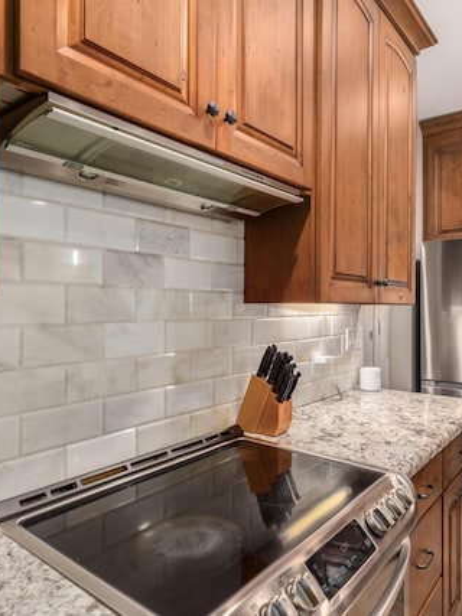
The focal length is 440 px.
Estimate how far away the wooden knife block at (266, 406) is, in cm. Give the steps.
Edges: (264, 379), (246, 434)
Real span ≈ 19.3 cm
Span in the image = √((264 - 246)² + (434 - 379)²) = 58 px
Distance = focal length × real span / span in the image = 440 × 19.3 / 58 = 146.4 cm
